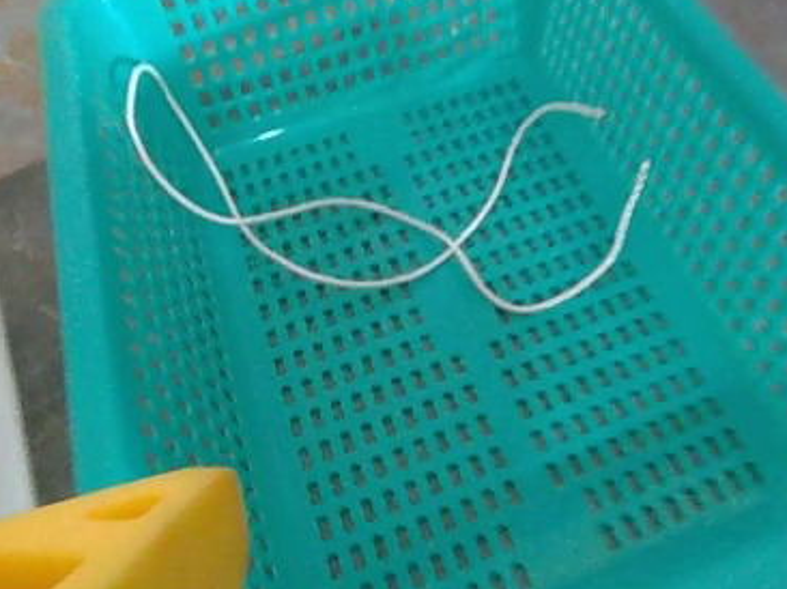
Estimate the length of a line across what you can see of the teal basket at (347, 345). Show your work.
True size ≈ 25.6 cm
Endpoints: (117, 483), (774, 90)
Size in pixels = √((774 − 117)² + (483 − 90)²) = 766 px
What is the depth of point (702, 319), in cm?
36.9
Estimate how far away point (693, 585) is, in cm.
21.0
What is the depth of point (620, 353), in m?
0.366
